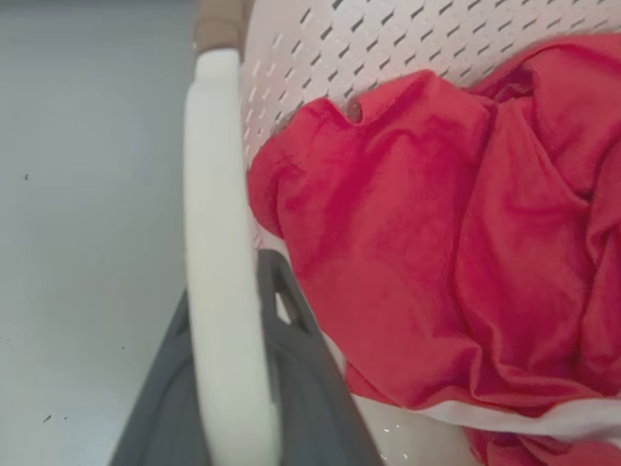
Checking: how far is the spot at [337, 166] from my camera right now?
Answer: Roughly 20.7 centimeters from the viewpoint.
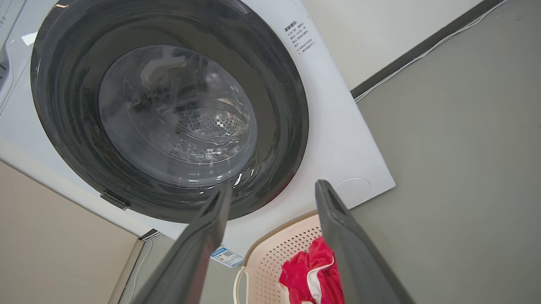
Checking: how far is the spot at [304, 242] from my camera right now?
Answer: Roughly 50.0 centimeters from the viewpoint.
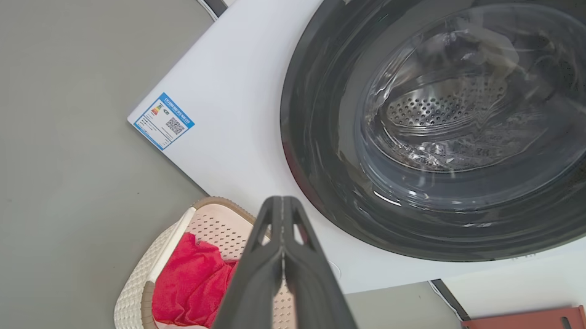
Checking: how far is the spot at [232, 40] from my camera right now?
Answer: Roughly 38.6 centimeters from the viewpoint.
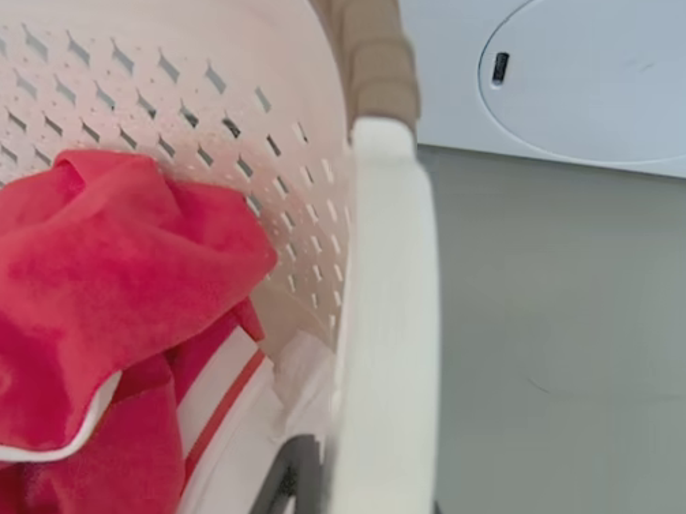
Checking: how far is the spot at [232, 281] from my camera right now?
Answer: Roughly 15.4 centimeters from the viewpoint.
